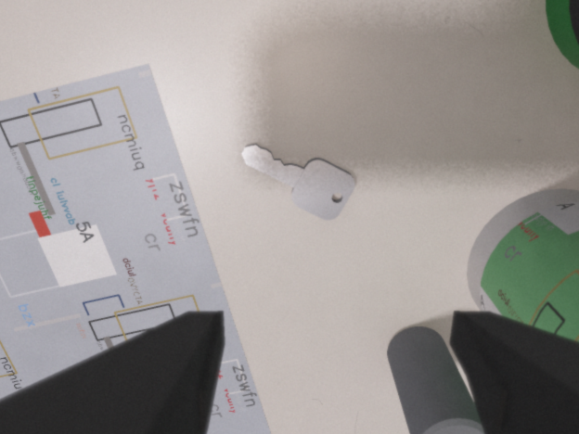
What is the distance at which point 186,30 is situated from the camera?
0.544ft

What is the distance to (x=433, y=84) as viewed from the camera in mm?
172

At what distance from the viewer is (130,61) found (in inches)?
6.68

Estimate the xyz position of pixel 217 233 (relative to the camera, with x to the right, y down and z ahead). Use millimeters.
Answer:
(-27, 6, 192)

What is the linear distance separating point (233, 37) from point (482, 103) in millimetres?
89

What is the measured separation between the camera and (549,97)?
17.3cm

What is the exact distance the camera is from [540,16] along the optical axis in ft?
0.538

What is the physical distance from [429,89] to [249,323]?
11.4cm

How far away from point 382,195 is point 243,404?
0.112 meters

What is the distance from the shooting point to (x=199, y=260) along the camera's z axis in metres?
0.196

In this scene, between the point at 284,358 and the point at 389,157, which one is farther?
the point at 284,358

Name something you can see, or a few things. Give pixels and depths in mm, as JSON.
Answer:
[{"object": "cylinder", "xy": [435, 400], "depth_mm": 166}, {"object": "key", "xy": [306, 181], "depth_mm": 181}]

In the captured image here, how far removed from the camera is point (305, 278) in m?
0.199

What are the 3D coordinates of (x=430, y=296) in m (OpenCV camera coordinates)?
(0.057, 0.032, 0.202)

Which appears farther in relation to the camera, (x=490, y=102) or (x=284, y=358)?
(x=284, y=358)

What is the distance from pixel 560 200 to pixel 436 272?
5.2cm

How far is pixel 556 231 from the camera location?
0.519 ft
